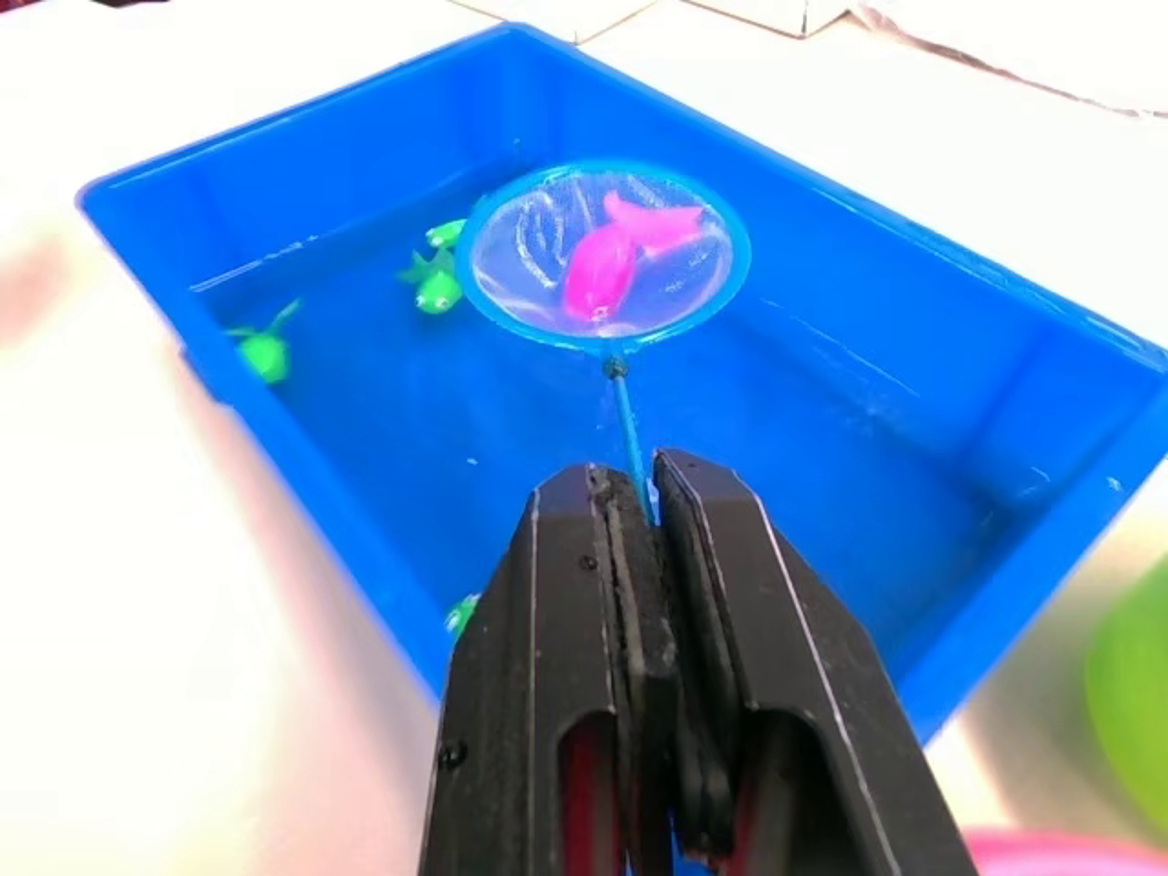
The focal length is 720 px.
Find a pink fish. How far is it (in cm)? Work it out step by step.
Position in the image: (659, 229)
Edge pixels: (610, 217), (698, 234)
Size in the image = sqrt((698 - 610)^2 + (234 - 217)^2) = 90 px
True size: about 2.3 cm
Distance = focal length * true size / size in the image = 720 * 2.3 / 90 = 18.4 cm
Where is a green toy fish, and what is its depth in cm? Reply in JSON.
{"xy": [265, 342], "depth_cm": 27.6}
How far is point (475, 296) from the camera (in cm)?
18.2
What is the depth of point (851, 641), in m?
0.061
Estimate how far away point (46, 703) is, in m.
0.223
